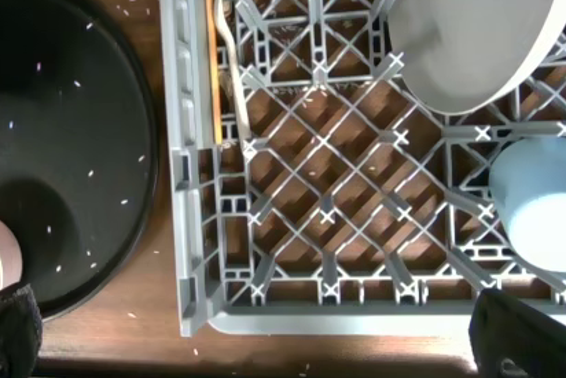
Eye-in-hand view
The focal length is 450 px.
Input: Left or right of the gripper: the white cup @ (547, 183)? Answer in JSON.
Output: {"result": "right"}
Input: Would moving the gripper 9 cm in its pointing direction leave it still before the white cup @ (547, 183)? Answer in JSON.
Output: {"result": true}
